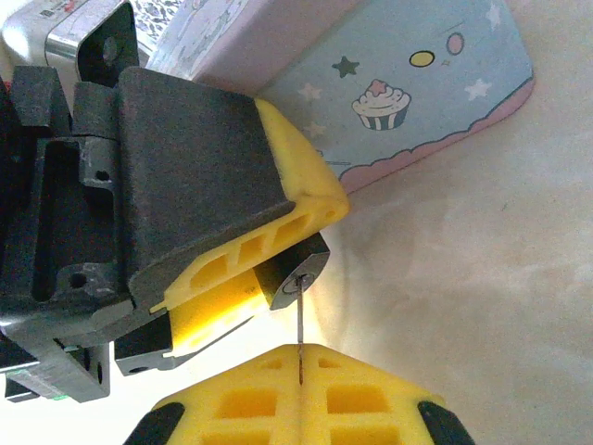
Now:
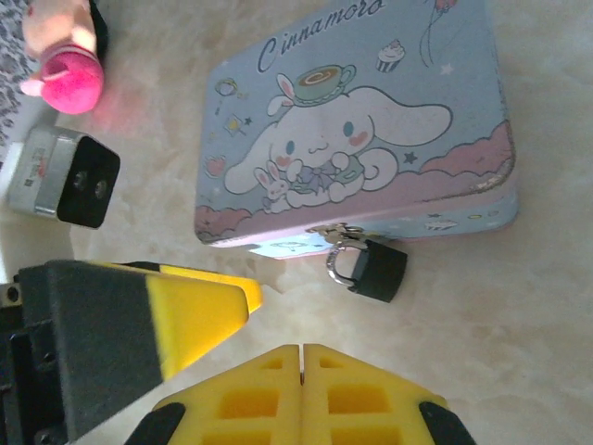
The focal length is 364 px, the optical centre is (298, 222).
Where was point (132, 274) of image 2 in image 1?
moved
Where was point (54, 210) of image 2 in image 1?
moved
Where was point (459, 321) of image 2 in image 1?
[498, 265]
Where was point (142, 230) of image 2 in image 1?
hidden
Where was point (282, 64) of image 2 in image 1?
out of view
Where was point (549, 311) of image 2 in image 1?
out of view
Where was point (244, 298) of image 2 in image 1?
moved
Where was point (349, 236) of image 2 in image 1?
hidden
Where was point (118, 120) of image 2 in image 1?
hidden
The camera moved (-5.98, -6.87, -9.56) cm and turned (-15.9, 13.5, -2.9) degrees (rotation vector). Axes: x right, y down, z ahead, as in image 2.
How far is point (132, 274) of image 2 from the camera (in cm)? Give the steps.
In image 1: it moved, so can't triangulate
Depth by eye ≈ 11.9 cm
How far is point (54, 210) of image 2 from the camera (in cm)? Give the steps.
In image 1: it moved, so can't triangulate
Depth by eye ≈ 16.0 cm
